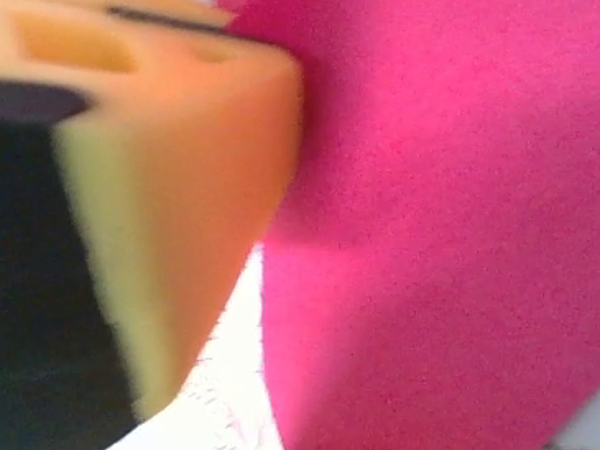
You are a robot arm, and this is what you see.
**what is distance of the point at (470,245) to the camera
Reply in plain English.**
Looks like 6.6 cm.

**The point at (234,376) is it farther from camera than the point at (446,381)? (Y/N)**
Y

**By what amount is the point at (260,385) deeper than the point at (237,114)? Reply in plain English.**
by 4.0 cm

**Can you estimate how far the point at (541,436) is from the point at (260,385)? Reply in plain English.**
The distance is about 4.7 cm.

